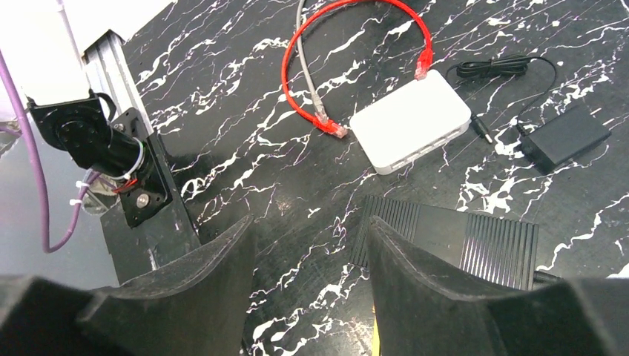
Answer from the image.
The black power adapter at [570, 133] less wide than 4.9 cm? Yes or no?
Yes
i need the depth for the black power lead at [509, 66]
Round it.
31 cm
